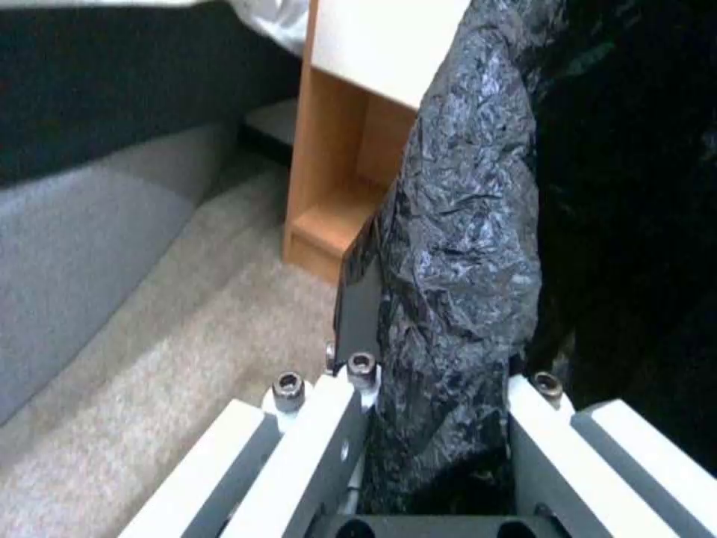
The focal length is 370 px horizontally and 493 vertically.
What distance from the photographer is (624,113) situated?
0.16 meters

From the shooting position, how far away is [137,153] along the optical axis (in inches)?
18.68

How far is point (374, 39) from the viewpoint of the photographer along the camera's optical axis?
50.3 centimetres

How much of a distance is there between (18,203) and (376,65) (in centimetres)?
41.8

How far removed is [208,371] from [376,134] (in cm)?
55.8

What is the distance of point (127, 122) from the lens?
1.341 ft

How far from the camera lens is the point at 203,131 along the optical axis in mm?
693

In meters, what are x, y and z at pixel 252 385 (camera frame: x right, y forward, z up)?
(-0.144, 0.478, -0.112)

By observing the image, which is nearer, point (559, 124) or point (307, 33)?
point (559, 124)

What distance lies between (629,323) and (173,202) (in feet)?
2.06

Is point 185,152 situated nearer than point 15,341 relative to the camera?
No

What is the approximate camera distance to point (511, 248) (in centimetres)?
9.5

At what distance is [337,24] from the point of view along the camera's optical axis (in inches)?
20.24

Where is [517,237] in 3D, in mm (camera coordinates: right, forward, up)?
(41, 97, 7)

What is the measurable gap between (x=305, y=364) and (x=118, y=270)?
10.56 inches

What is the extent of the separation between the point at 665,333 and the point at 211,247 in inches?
25.12

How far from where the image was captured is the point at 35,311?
36.9 centimetres

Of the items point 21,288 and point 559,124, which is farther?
point 21,288

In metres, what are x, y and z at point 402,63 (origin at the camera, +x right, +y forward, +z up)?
(0.056, 0.499, 0.213)

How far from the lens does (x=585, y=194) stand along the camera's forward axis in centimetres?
18.7

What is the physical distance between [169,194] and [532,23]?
1.976 feet

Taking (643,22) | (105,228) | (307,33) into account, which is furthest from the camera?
(307,33)

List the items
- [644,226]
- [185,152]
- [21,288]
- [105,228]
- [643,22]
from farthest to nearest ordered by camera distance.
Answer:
[185,152], [105,228], [21,288], [644,226], [643,22]
